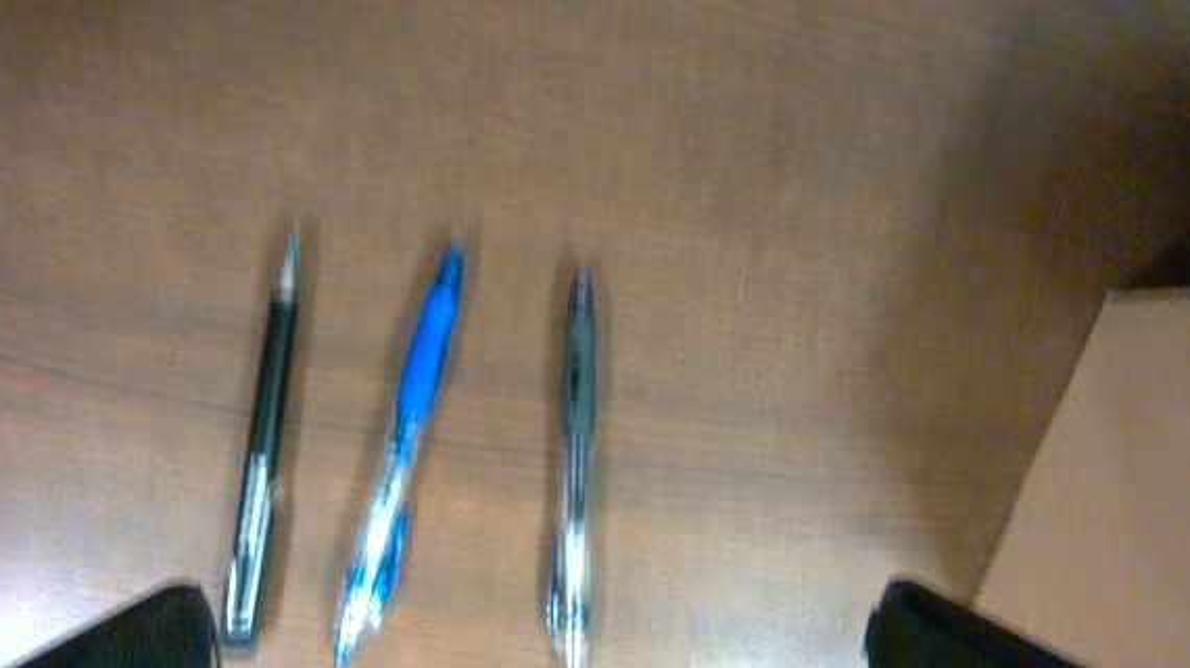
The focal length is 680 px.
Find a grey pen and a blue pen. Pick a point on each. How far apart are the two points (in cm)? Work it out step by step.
Grey pen: at (573, 566), depth: about 23.0 cm
Blue pen: at (381, 539), depth: about 22.2 cm
Difference across the image: about 6.4 cm
Depth difference = 23.0 - 22.2 = 0.8 cm
Total distance = sqrt(difference across the image^2 + depth difference^2) = sqrt(6.4^2 + 0.8^2) = 6.4 cm
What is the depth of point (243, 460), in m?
0.222
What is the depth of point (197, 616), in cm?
9.1
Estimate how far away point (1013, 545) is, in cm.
24.6
